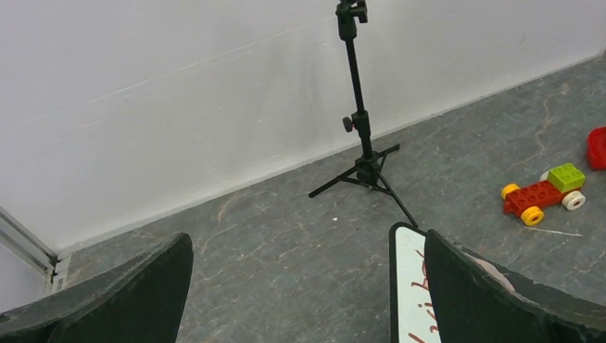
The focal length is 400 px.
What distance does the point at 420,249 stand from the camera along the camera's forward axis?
40.0cm

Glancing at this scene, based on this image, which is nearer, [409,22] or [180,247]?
[180,247]

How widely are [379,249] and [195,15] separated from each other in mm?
422

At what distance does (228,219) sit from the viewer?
69.2 centimetres

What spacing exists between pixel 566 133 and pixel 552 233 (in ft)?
0.708

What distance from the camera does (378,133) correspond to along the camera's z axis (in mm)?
762

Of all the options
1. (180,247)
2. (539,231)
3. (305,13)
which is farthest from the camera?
(305,13)

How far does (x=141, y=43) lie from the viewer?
0.577 meters

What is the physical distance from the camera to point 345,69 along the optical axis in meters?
0.684

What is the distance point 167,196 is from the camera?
0.740 meters

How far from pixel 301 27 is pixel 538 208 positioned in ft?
1.418

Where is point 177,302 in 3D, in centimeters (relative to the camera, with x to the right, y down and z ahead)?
(-4.1, 4.3, 13.1)

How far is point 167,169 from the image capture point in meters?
0.707

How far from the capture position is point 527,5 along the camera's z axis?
70.1 cm

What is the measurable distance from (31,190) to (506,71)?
0.877m

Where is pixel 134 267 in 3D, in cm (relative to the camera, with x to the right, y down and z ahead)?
(-4.6, 2.6, 10.9)

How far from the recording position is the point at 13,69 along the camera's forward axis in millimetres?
552

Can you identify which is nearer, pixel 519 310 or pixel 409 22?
pixel 519 310

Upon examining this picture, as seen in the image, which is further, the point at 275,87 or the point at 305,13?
the point at 275,87

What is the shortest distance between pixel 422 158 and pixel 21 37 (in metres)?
0.611

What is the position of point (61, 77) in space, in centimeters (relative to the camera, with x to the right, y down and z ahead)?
(-34.0, -13.2, 57.6)

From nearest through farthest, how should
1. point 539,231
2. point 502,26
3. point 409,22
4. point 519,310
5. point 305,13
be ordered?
point 519,310
point 539,231
point 305,13
point 409,22
point 502,26

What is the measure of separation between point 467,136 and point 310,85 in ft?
0.951
